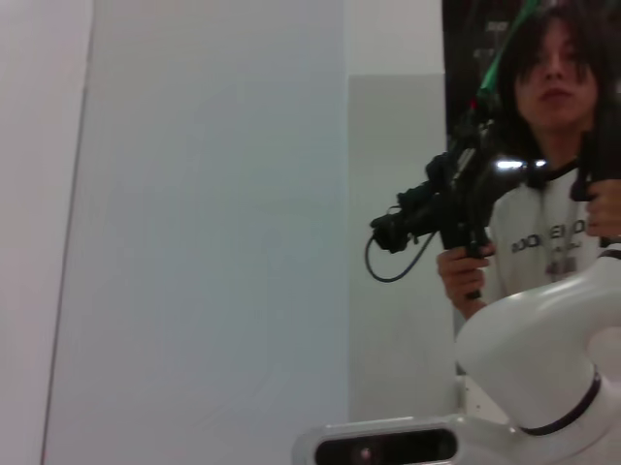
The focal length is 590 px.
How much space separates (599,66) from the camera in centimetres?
103.0

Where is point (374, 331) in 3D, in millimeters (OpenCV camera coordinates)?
(198, 274, 1677)

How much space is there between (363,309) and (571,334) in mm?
1325

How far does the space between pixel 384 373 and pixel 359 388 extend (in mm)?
82

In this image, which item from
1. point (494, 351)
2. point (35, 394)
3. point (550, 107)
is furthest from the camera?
point (550, 107)

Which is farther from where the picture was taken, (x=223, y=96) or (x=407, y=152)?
(x=407, y=152)

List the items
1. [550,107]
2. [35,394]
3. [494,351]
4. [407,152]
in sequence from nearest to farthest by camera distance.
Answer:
[494,351] < [35,394] < [550,107] < [407,152]

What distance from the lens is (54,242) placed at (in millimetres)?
734

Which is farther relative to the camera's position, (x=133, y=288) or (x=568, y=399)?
(x=133, y=288)

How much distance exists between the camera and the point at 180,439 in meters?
0.731

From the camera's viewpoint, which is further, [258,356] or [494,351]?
[258,356]

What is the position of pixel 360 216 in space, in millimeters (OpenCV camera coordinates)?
(169, -57, 1770)

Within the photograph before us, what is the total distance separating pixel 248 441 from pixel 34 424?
25.2 centimetres

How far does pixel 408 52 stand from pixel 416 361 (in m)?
0.938

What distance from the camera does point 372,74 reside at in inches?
72.52

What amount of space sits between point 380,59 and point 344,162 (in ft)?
3.825

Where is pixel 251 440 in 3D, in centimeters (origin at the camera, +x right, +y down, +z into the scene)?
(-6.4, 25.3, 73.3)

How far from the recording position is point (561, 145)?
1.080 metres

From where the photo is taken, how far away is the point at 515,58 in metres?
1.093

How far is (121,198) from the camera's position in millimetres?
773

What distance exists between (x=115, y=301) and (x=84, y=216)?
0.119 m

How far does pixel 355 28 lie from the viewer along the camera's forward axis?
1.876 metres

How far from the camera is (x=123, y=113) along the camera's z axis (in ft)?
2.607
